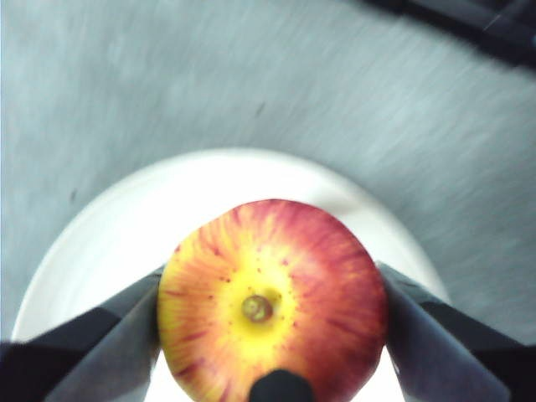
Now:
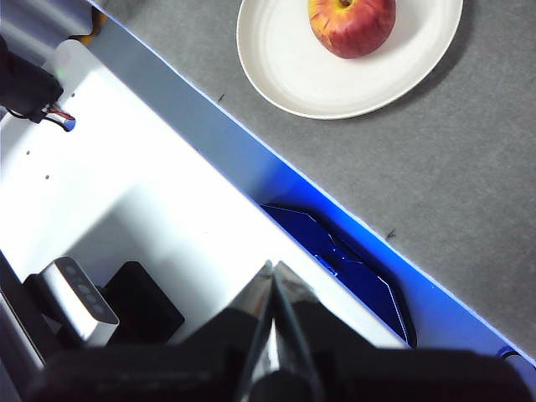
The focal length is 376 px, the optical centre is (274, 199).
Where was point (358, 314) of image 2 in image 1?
out of view
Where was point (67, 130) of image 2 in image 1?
out of view
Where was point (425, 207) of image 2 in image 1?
out of view
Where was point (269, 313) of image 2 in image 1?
on the gripper
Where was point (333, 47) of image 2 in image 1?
out of view
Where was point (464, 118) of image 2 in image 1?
out of view
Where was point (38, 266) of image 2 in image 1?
out of view
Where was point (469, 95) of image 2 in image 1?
out of view
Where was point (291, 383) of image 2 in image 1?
on the gripper
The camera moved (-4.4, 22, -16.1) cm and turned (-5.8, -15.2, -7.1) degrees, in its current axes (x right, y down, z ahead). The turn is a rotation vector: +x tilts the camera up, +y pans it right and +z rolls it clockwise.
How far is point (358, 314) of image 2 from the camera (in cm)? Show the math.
Match in image 1: out of view, so can't triangulate
Depth ≈ 31.1 cm
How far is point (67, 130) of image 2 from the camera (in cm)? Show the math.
Match in image 1: out of view, so can't triangulate
Depth ≈ 45.3 cm
